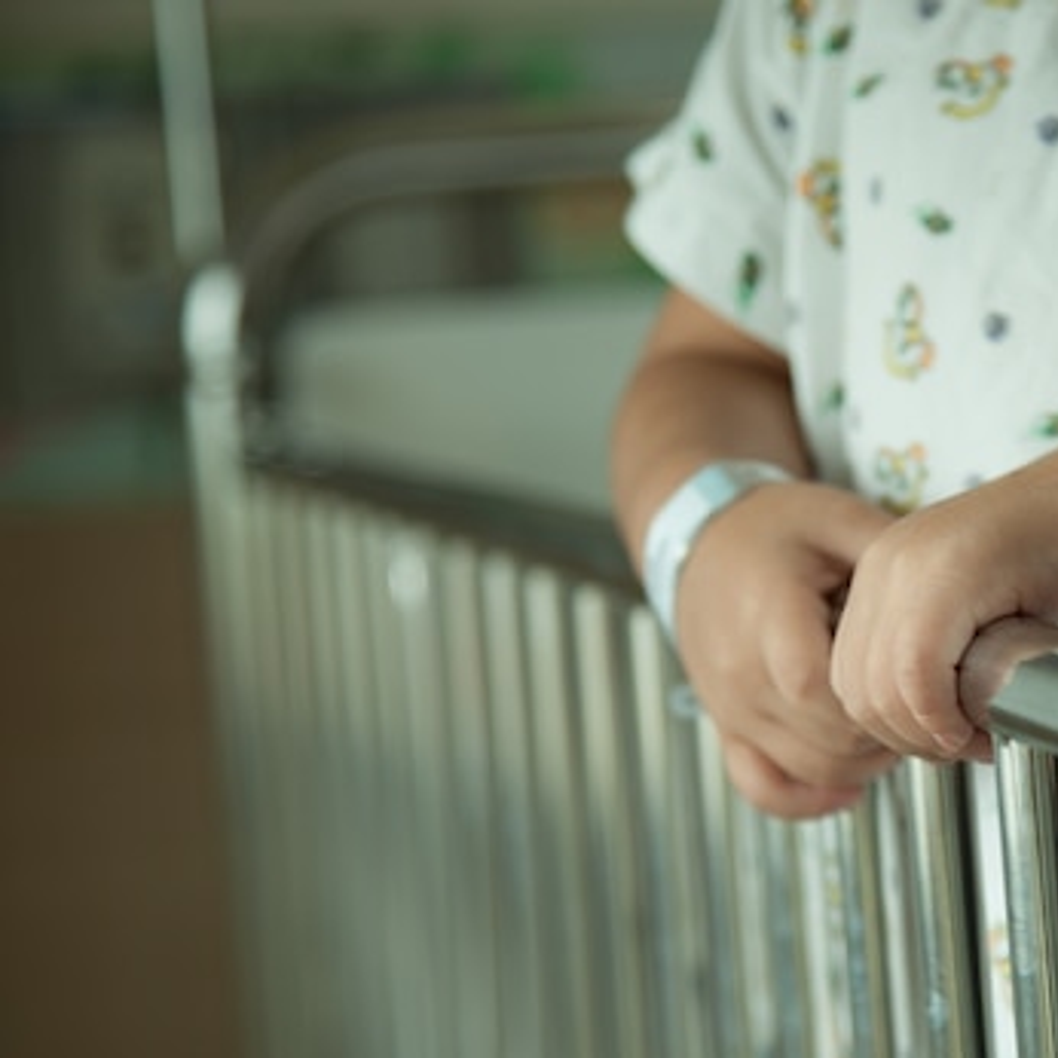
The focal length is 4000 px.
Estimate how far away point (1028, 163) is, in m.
1.12
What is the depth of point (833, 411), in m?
1.21
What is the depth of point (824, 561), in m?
1.03
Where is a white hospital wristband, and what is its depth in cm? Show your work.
Location: (689, 524)
Opposite edges: (646, 597), (738, 463)
Apparent size = sqrt((738 - 646)^2 + (597 - 463)^2) = 163 px
Real size: about 4.5 cm
Distance from the camera = focal length * real size / apparent size = 4000 * 4.5 / 163 = 110.4 cm
